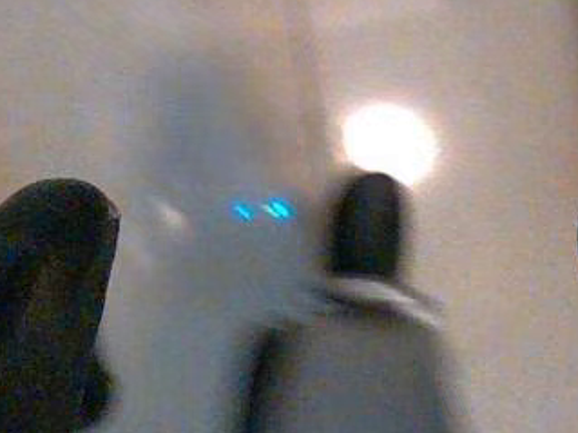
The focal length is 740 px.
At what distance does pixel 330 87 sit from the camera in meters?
0.62

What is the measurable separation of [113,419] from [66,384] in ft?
2.03

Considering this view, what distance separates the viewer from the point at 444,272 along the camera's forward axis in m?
0.63

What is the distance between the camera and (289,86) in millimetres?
619

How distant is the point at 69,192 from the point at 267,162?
54.4 cm

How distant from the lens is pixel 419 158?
62.1cm

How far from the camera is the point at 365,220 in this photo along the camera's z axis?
629 millimetres

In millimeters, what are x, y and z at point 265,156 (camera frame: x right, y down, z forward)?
(-20, -52, 631)

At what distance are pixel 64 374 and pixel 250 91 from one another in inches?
21.70

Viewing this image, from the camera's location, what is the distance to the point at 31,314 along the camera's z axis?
0.07m

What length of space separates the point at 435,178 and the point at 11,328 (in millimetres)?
573

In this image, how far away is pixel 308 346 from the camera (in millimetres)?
273

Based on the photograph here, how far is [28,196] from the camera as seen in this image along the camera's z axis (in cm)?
8.7

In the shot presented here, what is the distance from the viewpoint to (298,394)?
247 millimetres

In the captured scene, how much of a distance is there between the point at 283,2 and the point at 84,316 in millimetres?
552

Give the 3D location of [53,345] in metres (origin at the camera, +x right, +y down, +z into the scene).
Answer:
(-0.025, 0.014, 0.081)

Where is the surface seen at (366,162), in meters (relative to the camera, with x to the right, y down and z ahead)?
(0.067, -0.047, 0.626)
